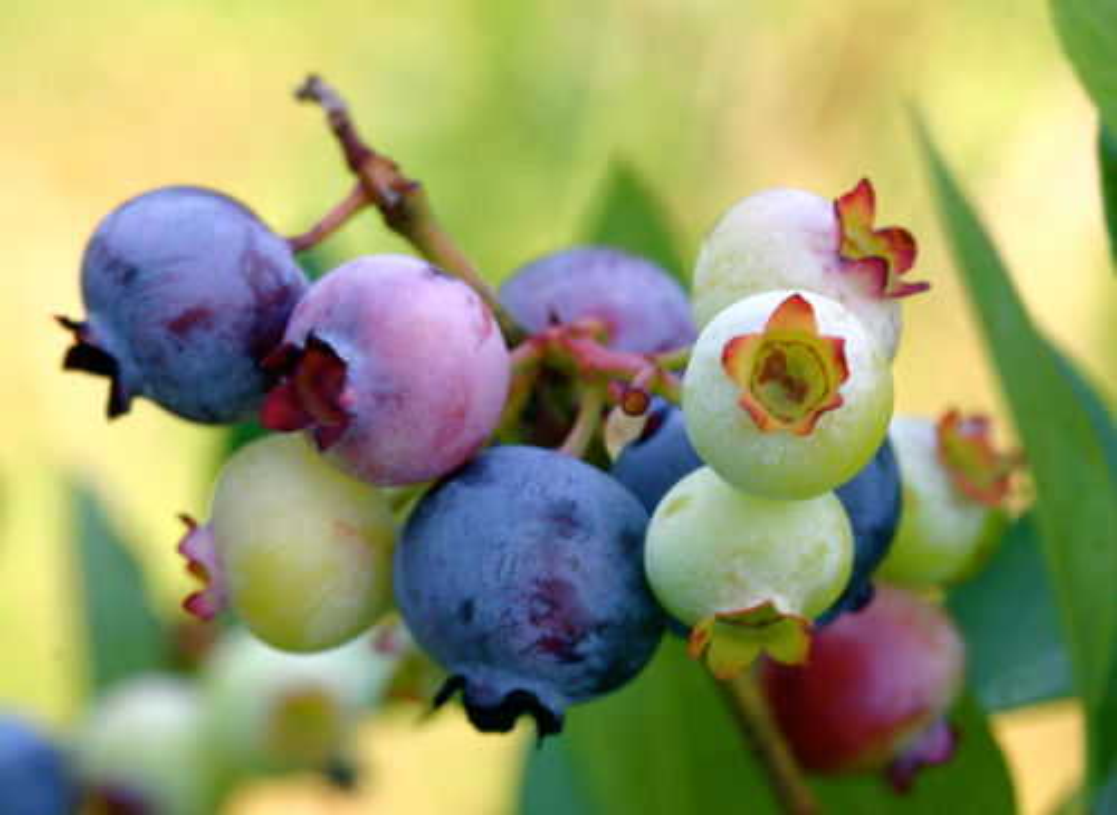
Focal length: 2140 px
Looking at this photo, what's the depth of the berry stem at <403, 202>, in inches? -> Somewhere near 5.1 in.
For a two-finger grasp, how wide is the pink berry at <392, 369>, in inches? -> Close to 0.5 in.
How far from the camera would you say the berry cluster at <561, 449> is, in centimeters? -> 12.5 cm.
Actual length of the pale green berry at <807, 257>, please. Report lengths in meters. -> Estimated 0.013 m.
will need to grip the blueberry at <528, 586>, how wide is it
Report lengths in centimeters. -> Maybe 1.6 cm.
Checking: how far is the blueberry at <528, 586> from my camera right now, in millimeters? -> Looks like 118 mm.
